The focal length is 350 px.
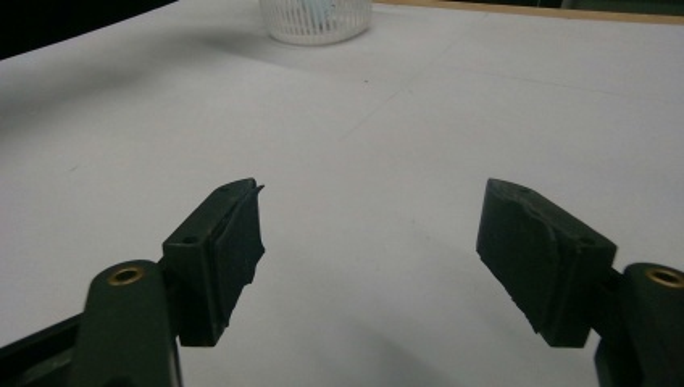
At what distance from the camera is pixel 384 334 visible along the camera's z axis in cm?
13.6

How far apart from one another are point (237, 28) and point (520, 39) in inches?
13.11

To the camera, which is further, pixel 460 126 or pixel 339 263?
pixel 460 126

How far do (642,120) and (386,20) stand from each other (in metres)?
0.280

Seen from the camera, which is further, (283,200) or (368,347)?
(283,200)

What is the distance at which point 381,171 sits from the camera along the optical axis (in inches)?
8.19

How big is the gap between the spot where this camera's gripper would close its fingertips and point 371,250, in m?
0.058

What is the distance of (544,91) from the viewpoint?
0.254 m

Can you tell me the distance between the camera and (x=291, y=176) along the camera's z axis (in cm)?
21.4

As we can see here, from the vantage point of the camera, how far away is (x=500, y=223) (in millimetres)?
90

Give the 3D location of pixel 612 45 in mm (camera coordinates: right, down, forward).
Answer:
(230, -125, 296)

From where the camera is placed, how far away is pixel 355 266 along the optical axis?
0.161m

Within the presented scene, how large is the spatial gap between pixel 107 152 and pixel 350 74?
0.666ft

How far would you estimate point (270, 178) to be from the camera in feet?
0.706

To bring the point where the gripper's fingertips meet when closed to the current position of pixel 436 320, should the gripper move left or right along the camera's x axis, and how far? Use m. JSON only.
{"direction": "right", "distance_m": 0.029}

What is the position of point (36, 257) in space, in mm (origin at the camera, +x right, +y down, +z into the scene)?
(-164, 34, 187)

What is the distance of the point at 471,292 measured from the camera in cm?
14.5

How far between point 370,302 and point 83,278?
14.3cm

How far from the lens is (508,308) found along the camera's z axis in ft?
0.456

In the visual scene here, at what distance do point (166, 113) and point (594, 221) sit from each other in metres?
0.308

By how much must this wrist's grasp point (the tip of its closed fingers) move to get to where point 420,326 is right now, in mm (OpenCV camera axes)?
(22, 46, 25)

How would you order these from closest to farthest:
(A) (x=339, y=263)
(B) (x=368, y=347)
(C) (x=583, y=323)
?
(C) (x=583, y=323), (B) (x=368, y=347), (A) (x=339, y=263)

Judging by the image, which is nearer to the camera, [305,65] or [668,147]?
[668,147]

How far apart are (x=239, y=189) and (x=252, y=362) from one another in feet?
0.256

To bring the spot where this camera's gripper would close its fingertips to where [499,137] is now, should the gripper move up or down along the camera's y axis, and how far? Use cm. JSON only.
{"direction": "up", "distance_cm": 4.1}

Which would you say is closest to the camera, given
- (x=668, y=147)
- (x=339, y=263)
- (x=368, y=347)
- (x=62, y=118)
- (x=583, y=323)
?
(x=583, y=323)

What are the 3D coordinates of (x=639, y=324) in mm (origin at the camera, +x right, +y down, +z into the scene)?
(48, 21, 56)
